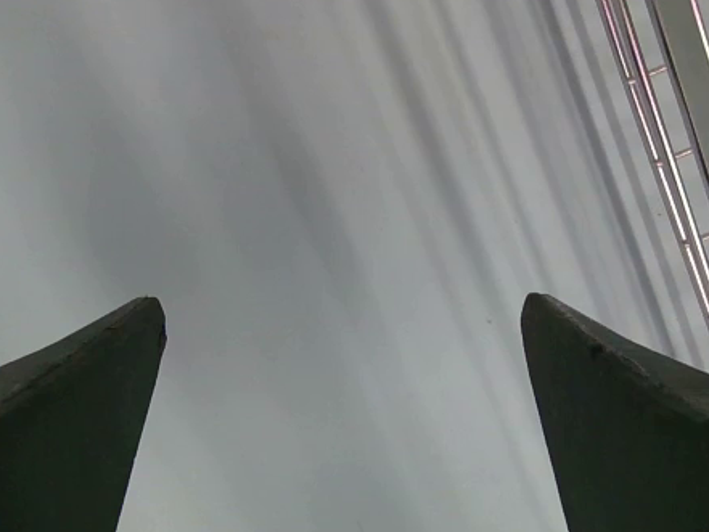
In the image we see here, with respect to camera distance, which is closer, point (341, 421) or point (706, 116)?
point (706, 116)

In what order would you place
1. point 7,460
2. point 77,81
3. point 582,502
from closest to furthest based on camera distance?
point 7,460
point 582,502
point 77,81

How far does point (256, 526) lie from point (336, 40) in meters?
0.211

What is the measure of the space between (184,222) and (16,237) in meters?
0.071

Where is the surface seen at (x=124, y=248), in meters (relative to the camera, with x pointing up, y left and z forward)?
(0.007, 0.094, 0.254)

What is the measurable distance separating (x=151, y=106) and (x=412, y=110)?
0.100 m

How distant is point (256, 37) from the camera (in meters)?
0.231

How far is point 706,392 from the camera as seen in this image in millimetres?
88

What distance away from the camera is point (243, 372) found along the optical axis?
0.266 m

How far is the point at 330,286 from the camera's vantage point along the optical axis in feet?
0.836

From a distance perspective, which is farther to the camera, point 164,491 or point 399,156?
point 164,491

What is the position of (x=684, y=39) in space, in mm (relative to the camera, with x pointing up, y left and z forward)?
(46, -67, 126)

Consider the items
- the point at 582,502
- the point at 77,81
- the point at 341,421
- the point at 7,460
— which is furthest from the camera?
the point at 341,421

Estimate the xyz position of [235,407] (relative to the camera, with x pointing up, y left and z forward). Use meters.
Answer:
(-0.060, 0.051, 0.271)

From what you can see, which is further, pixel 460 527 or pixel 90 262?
pixel 460 527

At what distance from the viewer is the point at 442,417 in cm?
26.8

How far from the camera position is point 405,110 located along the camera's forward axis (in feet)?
0.772

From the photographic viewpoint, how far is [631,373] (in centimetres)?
9.6

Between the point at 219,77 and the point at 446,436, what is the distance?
0.568ft

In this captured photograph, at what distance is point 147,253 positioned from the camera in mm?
254

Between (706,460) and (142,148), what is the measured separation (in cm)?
22.1

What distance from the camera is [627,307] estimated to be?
25.2 cm
